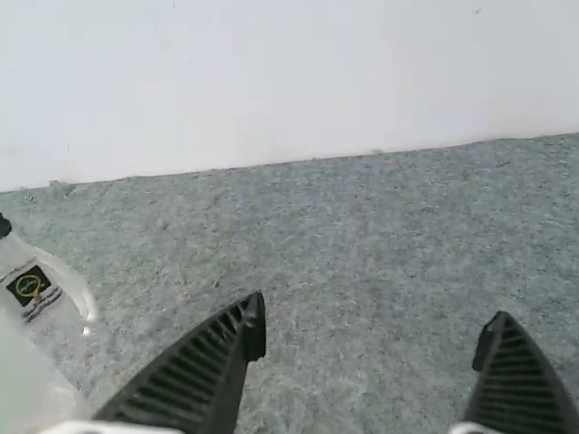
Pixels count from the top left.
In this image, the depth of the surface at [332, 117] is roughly 47 cm.
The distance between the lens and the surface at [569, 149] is 41 cm.
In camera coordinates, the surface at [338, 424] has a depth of 28 cm.
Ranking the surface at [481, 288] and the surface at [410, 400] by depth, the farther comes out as the surface at [481, 288].
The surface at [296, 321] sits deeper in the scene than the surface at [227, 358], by 25 cm.
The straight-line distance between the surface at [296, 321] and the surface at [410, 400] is 11 cm.
